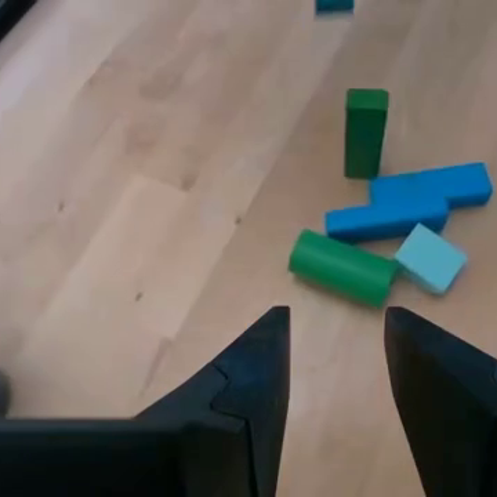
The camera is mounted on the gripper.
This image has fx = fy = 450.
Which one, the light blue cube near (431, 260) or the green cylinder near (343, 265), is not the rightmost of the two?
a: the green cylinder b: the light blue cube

a

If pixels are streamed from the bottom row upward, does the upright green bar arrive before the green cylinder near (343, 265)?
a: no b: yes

a

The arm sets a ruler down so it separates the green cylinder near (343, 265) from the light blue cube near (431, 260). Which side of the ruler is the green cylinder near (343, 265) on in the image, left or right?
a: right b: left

b

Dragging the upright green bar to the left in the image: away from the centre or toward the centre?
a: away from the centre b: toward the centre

b

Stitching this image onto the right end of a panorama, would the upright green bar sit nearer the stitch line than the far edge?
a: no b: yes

a

